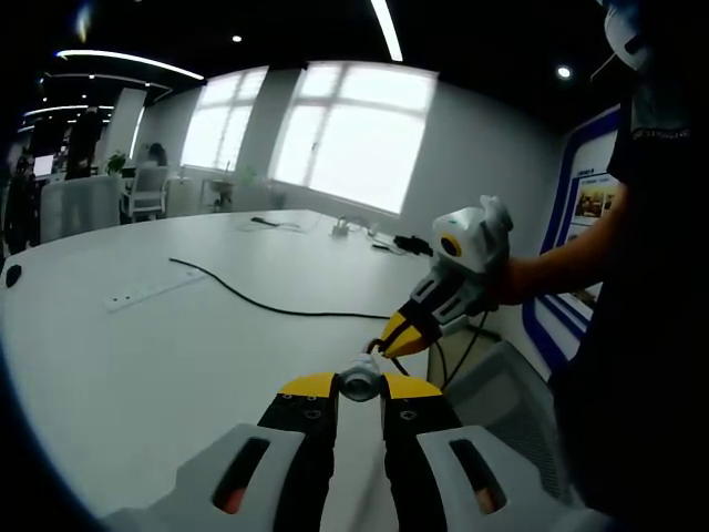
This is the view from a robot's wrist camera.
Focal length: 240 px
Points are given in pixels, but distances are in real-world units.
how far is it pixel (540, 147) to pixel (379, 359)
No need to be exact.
A straight line from pixel (540, 147) to pixel (379, 359) would be 2.6 metres long.
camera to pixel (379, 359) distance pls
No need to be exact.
The camera's distance to pixel (379, 359) comes out to 0.4 metres.
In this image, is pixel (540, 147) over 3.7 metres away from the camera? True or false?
False
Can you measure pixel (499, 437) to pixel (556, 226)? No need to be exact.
Straight-line distance, pixel (499, 437) to pixel (556, 226): 2.1 metres.
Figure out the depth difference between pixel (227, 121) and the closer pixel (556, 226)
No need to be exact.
Subtracting the depth of pixel (556, 226) from that of pixel (227, 121) gives 1.4 metres.
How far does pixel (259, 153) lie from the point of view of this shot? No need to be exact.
Measured from the camera, pixel (259, 153) is 2.8 metres away.
